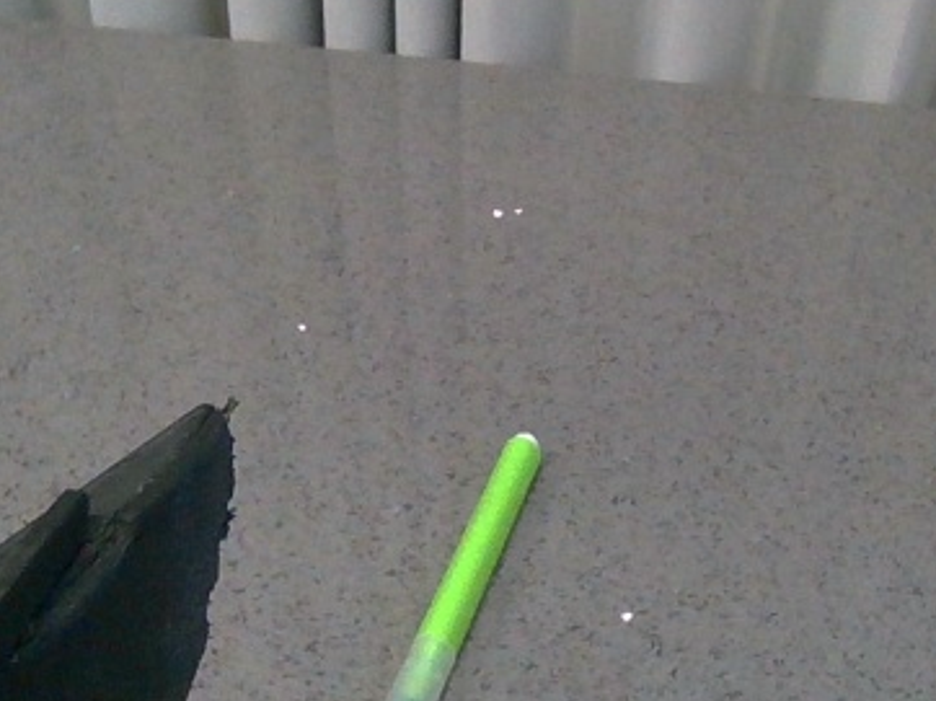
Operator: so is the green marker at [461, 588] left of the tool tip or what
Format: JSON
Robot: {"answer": true}
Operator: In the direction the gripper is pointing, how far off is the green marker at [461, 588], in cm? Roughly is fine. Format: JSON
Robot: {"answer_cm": 16}
